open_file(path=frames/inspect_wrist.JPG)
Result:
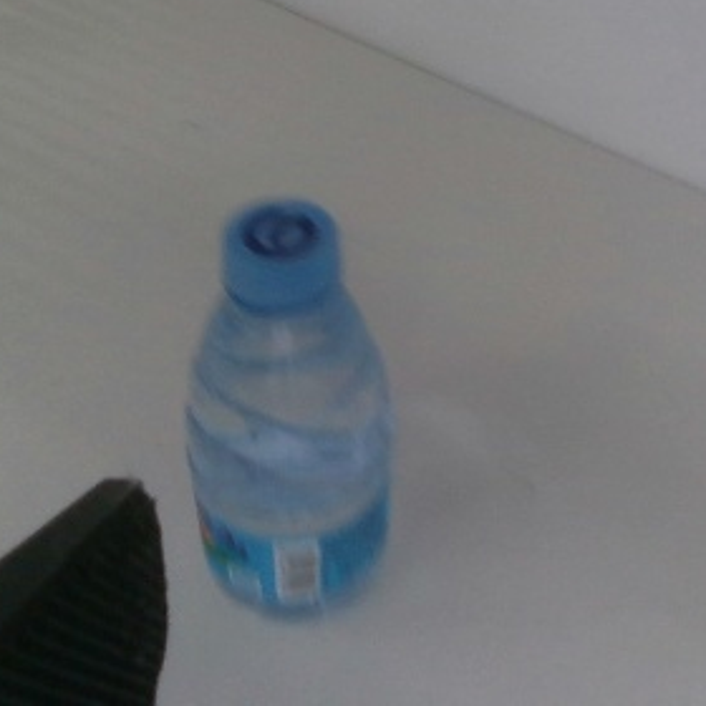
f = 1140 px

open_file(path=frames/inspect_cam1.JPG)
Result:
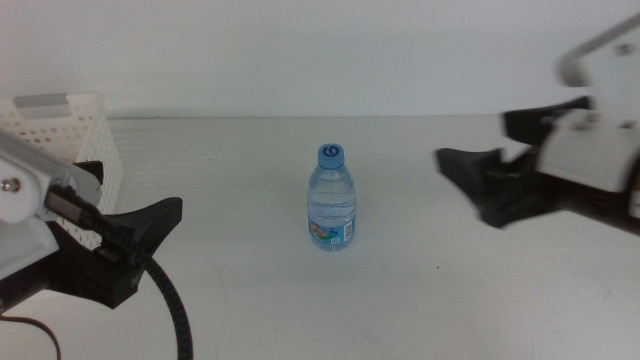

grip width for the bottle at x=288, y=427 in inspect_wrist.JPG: 6.0 cm
